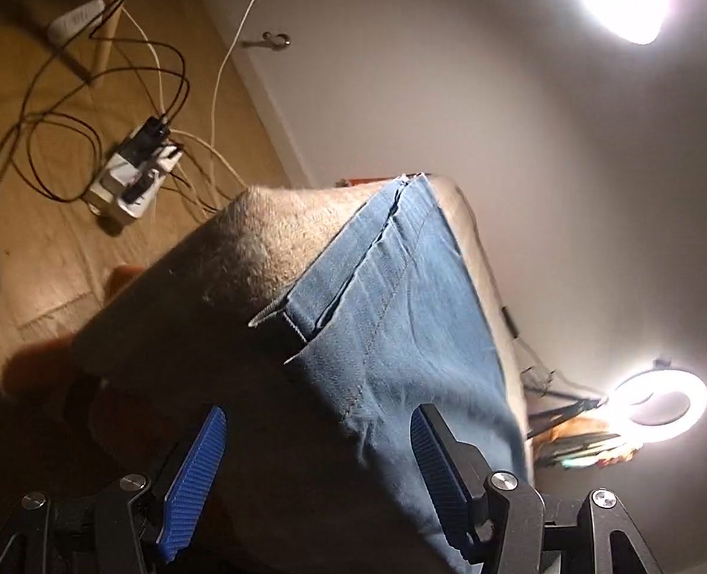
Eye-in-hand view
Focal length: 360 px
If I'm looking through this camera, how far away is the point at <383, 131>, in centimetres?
67.4 centimetres
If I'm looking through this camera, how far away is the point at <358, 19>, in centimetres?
60.0 centimetres
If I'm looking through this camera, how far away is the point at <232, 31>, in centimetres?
68.9 centimetres
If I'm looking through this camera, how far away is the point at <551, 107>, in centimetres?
55.5 centimetres
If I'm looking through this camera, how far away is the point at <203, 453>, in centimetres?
8.9 centimetres
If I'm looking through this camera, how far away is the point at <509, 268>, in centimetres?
68.3 centimetres
